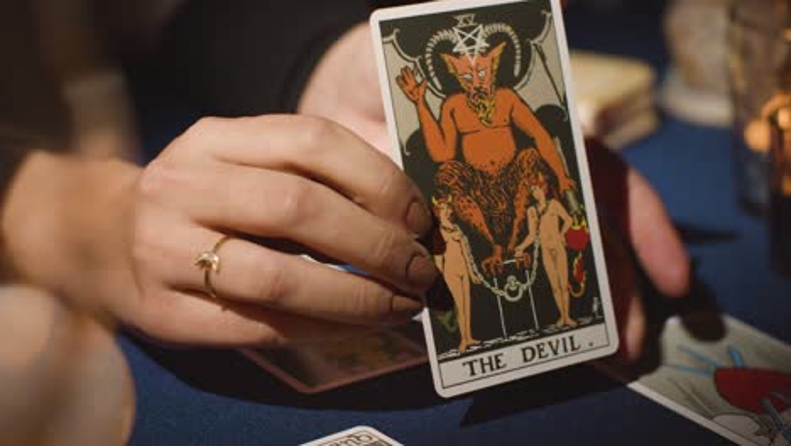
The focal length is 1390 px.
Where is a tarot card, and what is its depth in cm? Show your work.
Location: (343, 358)
Opposite edges: (245, 355), (425, 348)
Span in the image = √((425 - 245)² + (355 - 348)²) = 180 px
Physical span ≈ 6.0 cm
Depth = focal length · physical span / span in the image = 1390 · 6.0 / 180 = 46.3 cm
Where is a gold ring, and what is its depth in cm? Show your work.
Location: (210, 264)
Opposite edges: (207, 293), (223, 235)
Span in the image = √((223 - 207)² + (293 - 235)²) = 60 px
Physical span ≈ 1.8 cm
Depth = focal length · physical span / span in the image = 1390 · 1.8 / 60 = 41.7 cm
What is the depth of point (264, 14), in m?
0.617
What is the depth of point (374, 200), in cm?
41.1
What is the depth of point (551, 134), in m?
0.434
